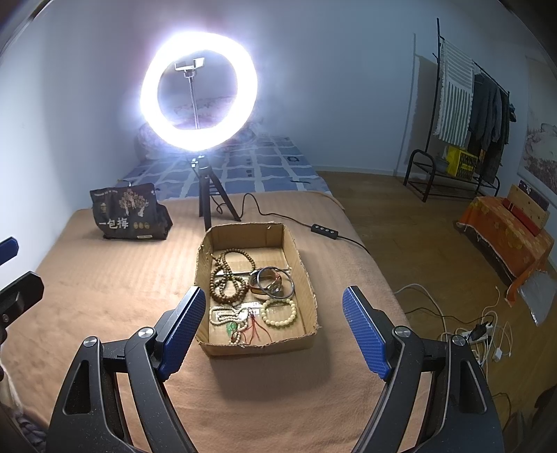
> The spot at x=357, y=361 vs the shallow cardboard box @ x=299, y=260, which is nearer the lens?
the spot at x=357, y=361
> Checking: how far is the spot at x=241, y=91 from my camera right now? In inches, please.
13.3 inches
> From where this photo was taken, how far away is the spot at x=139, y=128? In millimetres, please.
1026 millimetres
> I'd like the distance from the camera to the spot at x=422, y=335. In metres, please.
0.580 metres
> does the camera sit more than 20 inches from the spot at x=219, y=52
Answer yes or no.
no
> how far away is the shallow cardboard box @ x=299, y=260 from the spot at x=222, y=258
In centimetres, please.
16.2 centimetres
